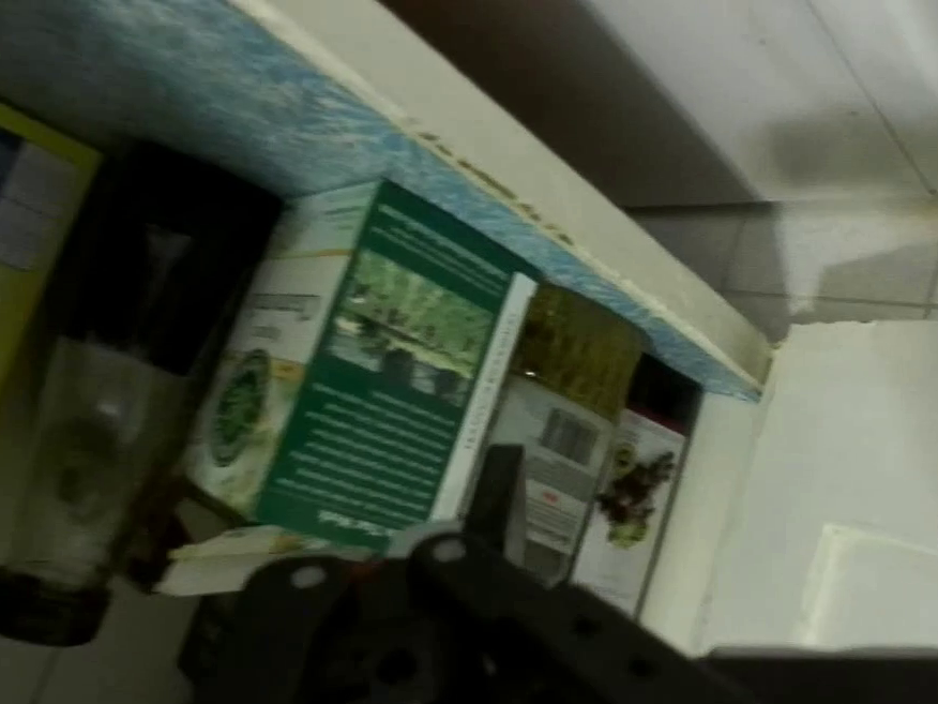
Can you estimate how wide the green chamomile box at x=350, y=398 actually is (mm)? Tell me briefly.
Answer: Measured across, the green chamomile box at x=350, y=398 comes to 100 mm.
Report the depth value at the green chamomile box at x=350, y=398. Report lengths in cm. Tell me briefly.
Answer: The depth of the green chamomile box at x=350, y=398 is 24.6 cm.
